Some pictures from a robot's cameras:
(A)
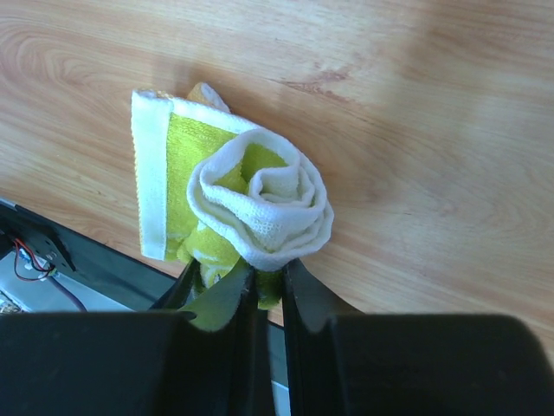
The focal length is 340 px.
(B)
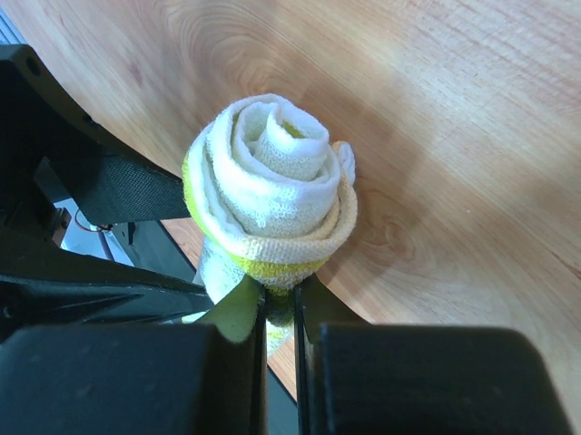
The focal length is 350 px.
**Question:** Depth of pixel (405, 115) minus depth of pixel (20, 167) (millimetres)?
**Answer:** -48

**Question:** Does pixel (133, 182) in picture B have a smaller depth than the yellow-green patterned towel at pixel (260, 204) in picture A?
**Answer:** No.

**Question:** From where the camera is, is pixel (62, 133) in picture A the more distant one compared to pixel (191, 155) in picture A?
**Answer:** Yes.

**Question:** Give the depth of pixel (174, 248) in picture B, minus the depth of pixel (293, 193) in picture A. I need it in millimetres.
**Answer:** 170

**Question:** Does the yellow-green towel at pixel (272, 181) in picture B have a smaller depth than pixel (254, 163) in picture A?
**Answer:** Yes.

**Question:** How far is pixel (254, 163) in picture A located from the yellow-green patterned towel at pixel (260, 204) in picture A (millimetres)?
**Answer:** 28

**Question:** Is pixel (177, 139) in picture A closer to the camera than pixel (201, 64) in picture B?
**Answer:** Yes.

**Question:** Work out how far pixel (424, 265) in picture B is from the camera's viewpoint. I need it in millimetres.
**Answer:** 123

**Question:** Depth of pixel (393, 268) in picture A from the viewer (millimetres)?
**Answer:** 165

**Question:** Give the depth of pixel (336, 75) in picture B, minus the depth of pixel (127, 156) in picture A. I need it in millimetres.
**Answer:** -77

